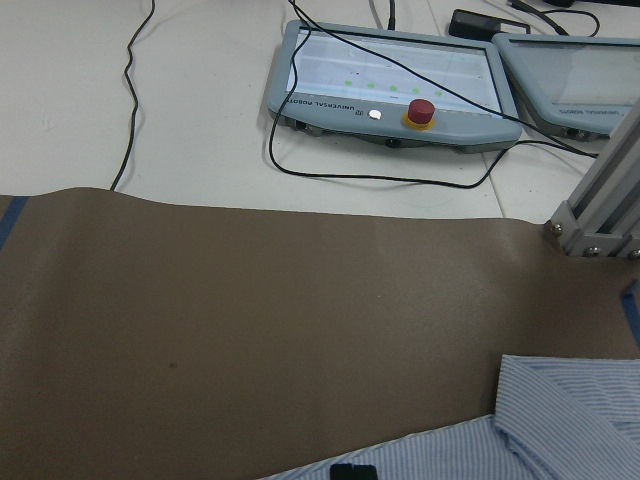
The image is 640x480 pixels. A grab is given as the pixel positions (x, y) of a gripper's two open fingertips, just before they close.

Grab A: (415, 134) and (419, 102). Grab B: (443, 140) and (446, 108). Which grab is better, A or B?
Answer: A

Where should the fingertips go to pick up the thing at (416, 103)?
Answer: [[398, 112], [440, 124]]

